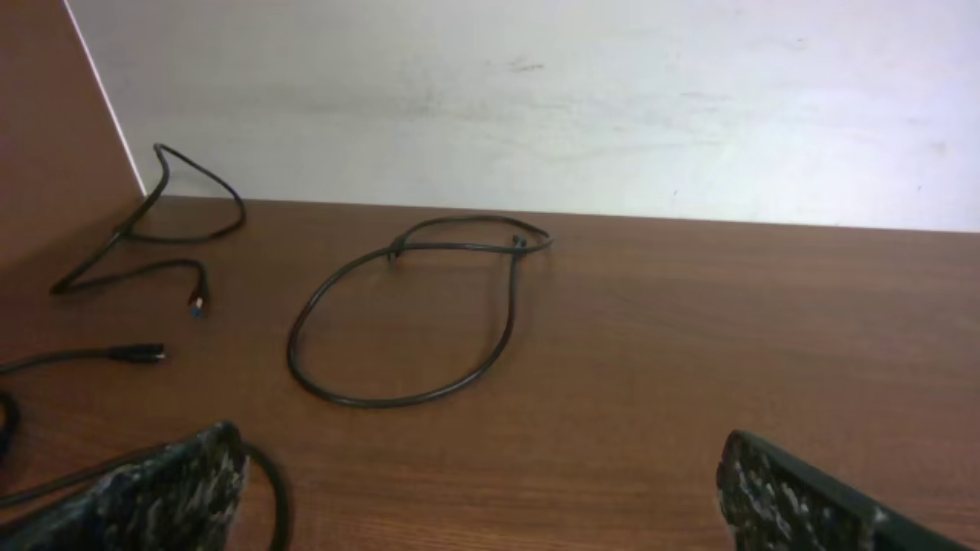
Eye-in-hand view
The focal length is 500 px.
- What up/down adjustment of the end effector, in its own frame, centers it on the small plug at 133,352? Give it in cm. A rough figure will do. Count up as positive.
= -15
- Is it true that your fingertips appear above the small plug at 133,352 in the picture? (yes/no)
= No.
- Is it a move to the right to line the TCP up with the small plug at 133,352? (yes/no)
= No.
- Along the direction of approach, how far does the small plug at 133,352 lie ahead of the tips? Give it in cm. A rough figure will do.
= 24
